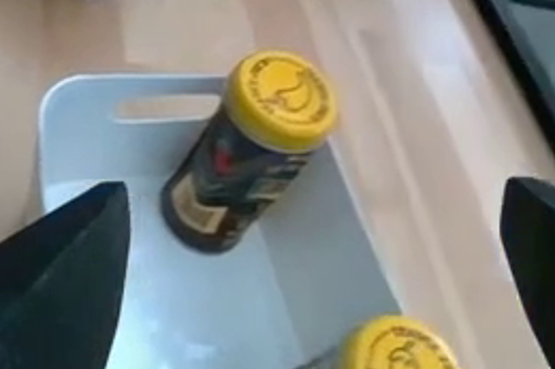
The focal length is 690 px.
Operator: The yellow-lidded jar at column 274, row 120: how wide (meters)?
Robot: 0.046 meters
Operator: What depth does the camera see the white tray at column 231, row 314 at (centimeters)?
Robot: 34.6 centimeters
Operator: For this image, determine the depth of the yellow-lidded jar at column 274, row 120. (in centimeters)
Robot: 28.7 centimeters
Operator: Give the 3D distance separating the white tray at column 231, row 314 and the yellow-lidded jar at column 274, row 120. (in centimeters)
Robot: 11.7 centimeters
